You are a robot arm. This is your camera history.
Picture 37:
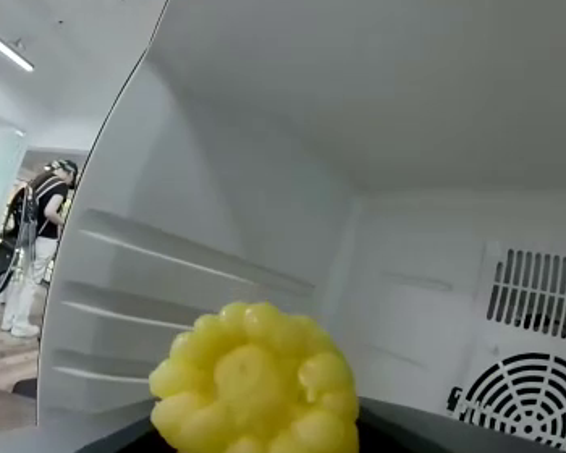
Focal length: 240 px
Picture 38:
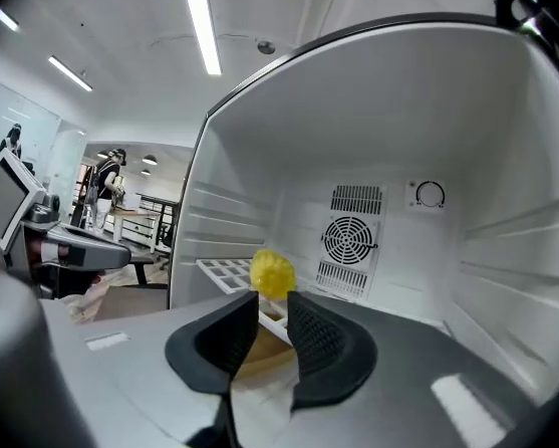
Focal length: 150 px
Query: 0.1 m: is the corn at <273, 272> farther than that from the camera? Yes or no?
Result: Yes.
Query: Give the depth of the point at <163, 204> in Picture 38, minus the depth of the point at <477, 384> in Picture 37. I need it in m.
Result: 2.444 m.
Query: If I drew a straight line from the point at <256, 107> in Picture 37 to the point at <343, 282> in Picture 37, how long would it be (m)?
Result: 0.157 m.
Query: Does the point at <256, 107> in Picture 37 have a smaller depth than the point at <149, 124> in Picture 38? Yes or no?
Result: Yes.
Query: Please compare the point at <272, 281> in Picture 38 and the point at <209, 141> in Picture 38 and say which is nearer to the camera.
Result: The point at <272, 281> in Picture 38.
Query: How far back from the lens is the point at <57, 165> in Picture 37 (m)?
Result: 1.574 m.
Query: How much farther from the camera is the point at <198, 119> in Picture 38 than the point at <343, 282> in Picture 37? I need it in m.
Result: 2.168 m.
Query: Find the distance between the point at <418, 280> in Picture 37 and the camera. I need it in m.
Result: 0.167 m.
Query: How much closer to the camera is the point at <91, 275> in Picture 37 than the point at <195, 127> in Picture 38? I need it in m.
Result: 2.297 m.
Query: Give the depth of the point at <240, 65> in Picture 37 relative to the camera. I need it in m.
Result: 0.125 m.
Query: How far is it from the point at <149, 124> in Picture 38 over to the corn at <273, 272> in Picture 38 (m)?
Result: 4.005 m.
